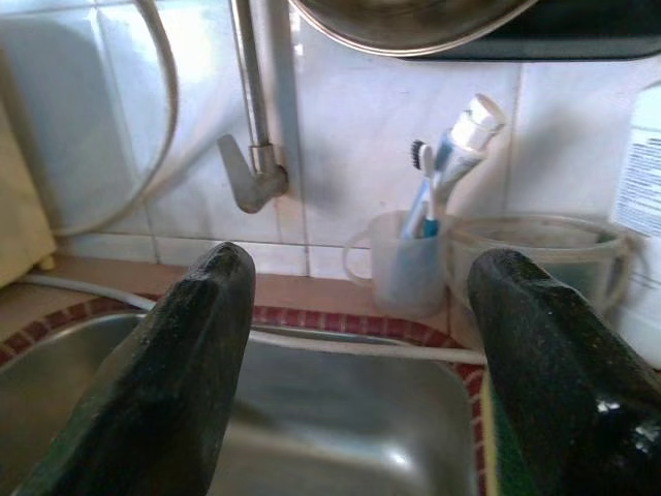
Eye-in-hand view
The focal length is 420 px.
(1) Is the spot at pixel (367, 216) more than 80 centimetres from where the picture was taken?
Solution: No
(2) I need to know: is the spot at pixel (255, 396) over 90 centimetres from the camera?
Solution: No
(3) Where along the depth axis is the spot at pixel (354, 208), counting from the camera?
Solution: 41.0 centimetres, roughly.
